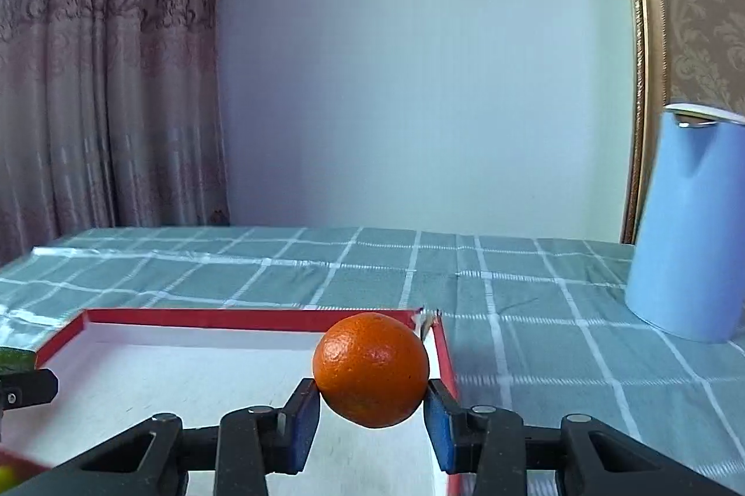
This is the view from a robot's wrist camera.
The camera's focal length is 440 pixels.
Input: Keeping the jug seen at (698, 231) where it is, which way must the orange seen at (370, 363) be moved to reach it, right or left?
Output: Right
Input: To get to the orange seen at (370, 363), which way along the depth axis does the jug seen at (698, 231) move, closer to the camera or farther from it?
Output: Closer
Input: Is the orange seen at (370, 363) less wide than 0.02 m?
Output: Nope
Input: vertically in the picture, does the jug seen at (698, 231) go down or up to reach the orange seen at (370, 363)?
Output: Down
